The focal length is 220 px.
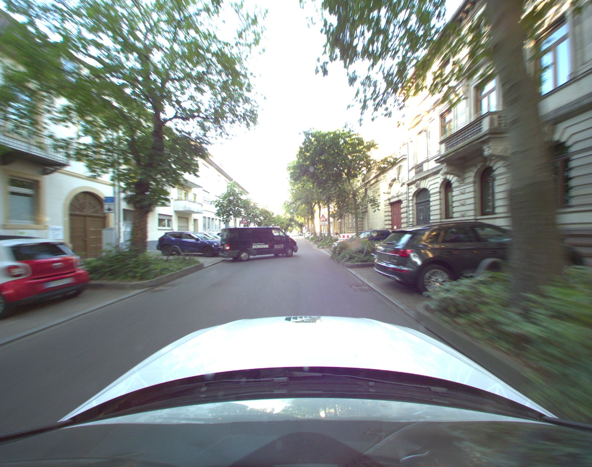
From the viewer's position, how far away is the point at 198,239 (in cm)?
1425

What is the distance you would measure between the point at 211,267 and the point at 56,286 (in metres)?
6.39

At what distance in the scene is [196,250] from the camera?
46.5ft

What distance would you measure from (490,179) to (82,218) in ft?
67.5

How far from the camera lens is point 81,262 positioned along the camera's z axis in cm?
562

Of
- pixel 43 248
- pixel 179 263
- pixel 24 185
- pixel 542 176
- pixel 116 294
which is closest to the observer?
pixel 542 176

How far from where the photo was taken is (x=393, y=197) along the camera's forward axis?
1927 cm

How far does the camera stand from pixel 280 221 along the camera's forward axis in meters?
71.8

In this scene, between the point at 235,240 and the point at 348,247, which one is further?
the point at 235,240

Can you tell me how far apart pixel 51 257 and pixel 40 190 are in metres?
8.06

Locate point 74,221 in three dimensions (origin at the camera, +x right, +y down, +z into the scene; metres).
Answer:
(-11.62, -0.56, 11.39)

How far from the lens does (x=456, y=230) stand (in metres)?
5.25

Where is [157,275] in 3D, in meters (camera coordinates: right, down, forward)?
(-4.78, 1.45, 7.43)

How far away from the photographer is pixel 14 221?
8.90m

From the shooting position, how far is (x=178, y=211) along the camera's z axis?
68.2 feet

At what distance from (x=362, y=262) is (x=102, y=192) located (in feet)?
49.0

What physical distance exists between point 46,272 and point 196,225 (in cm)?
2144

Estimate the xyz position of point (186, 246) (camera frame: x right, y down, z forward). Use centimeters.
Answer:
(-730, 89, 1416)

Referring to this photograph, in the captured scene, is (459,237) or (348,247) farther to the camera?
(348,247)

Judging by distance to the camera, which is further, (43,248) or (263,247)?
(263,247)

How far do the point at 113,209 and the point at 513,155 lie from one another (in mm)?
13582

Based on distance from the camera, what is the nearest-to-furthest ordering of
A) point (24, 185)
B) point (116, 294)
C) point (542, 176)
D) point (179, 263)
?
point (542, 176) < point (116, 294) < point (179, 263) < point (24, 185)

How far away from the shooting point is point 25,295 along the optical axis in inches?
172
